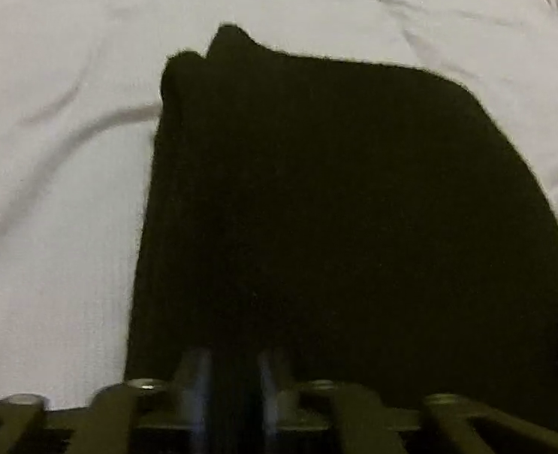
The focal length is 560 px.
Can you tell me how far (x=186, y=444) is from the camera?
8.7cm

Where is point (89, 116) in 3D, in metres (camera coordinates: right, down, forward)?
(-0.115, -0.068, 0.324)

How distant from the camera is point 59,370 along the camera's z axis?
19.4 centimetres

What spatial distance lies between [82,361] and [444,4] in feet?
2.051

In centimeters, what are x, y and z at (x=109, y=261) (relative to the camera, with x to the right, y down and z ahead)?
(-7.5, 1.5, 24.2)

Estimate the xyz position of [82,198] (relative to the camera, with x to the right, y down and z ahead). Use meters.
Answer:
(-0.098, -0.014, 0.269)

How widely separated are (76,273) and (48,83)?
18.0cm

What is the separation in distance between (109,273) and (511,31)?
0.597 meters

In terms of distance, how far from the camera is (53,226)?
25.1 cm

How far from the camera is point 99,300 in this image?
224 mm

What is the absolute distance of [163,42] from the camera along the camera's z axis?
16.88 inches

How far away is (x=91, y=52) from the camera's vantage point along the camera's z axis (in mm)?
391

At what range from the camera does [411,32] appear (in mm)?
568

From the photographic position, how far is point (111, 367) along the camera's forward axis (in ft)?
0.658

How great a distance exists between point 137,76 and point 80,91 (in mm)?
44

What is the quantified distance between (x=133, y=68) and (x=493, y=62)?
377mm

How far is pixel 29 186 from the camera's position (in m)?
0.265
